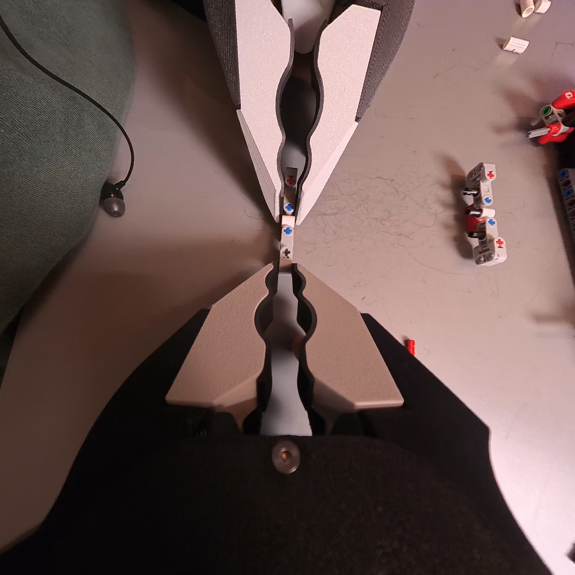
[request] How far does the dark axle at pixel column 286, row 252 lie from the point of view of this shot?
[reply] 0.15 meters
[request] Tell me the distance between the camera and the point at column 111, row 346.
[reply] 0.15 meters
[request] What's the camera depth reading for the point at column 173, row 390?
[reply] 0.07 meters
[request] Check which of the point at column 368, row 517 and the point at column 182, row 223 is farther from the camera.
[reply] the point at column 182, row 223
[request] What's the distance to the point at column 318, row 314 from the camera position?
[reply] 0.09 meters
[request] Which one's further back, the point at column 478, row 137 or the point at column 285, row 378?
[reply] the point at column 478, row 137
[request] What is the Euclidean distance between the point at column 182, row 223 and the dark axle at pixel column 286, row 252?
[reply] 0.08 meters
